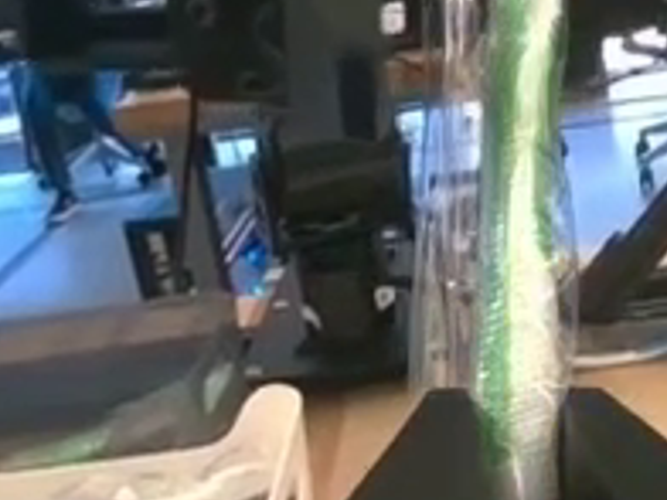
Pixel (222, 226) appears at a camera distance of 2131 millimeters.
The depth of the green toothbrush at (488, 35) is 109 millimeters.
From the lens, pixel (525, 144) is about 105 millimeters away.
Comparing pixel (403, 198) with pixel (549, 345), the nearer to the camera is pixel (549, 345).
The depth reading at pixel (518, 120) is 105 millimeters.
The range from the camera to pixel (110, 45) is 196 millimeters.
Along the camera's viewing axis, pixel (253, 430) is 458 millimeters out.
